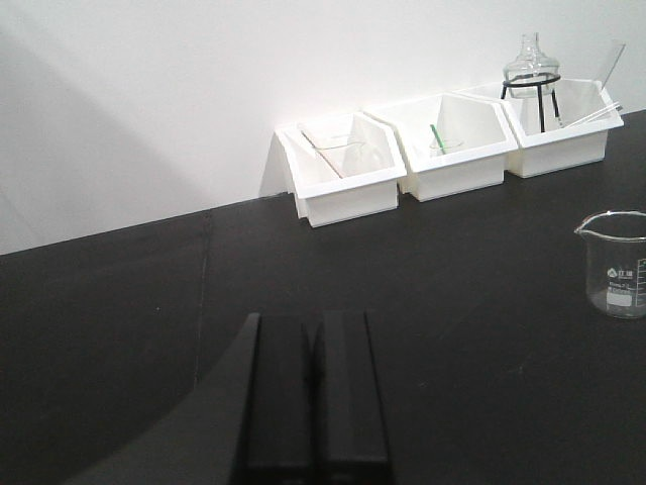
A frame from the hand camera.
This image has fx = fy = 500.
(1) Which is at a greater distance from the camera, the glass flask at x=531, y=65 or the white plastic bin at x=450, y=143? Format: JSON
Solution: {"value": "white plastic bin"}
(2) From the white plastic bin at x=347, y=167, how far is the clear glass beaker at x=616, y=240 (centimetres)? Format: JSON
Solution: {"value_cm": 45.8}
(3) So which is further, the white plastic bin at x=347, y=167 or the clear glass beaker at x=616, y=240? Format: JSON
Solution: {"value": "white plastic bin"}
